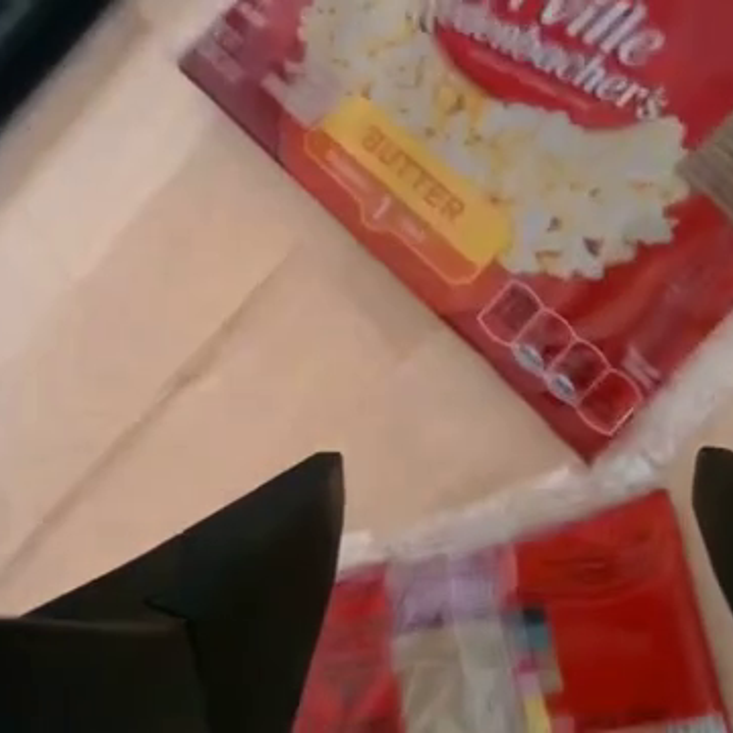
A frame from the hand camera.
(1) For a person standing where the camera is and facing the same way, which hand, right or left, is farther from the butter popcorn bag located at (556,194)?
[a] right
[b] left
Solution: b
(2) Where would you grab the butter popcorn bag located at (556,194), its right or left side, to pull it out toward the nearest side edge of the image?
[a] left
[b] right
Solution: b
